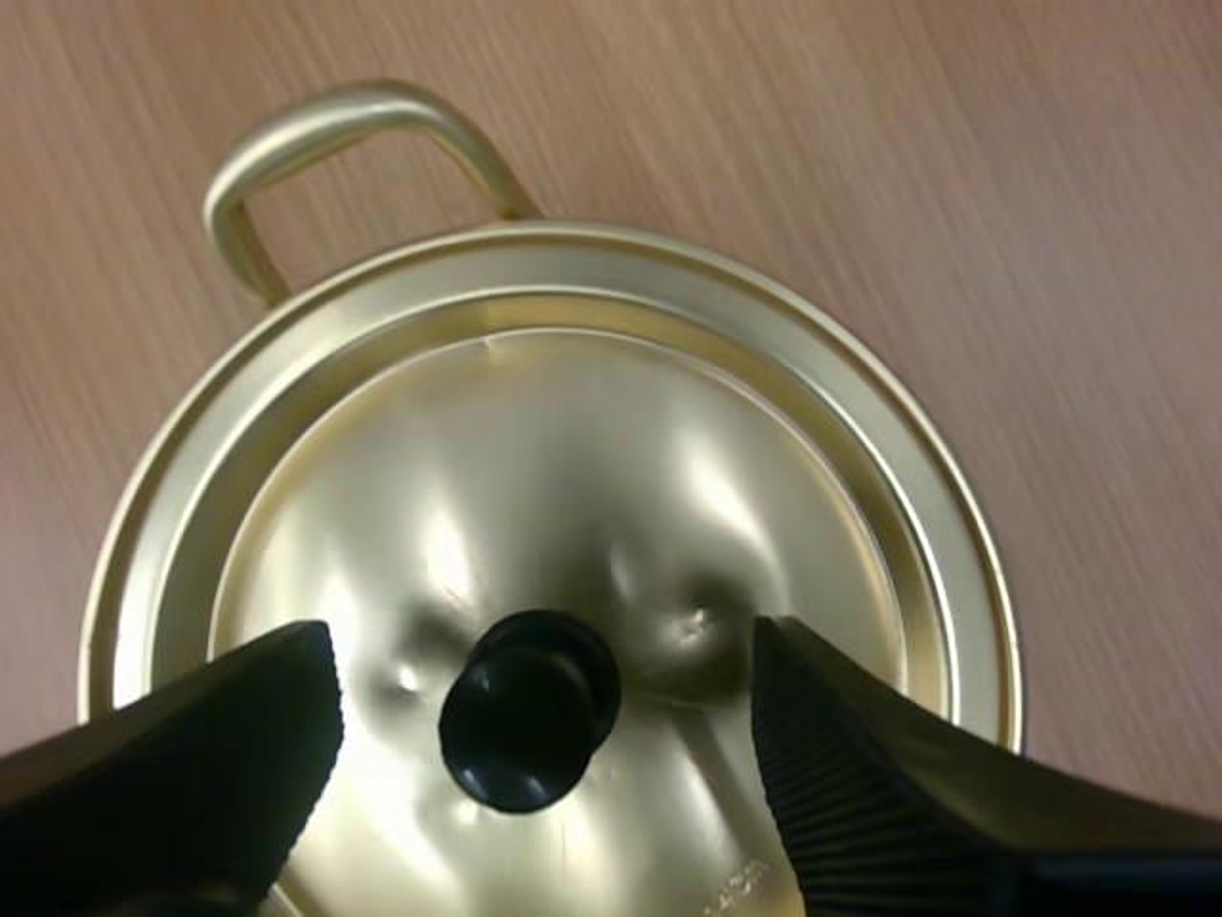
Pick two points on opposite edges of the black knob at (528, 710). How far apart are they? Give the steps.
Physical size ≈ 2.3 cm
Edges: (464, 670), (593, 751)
Apparent size = sqrt((593 - 464)^2 + (751 - 670)^2) = 152 px
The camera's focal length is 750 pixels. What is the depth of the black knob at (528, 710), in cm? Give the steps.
Distance from the camera = focal length * physical size / apparent size = 750 * 2.3 / 152 = 11.3 cm
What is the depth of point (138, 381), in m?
0.217
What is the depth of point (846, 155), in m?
0.206
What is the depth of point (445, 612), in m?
0.146
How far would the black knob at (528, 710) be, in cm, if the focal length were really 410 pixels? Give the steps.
Distance from the camera = focal length * physical size / apparent size = 410 * 2.3 / 152 = 6.2 cm
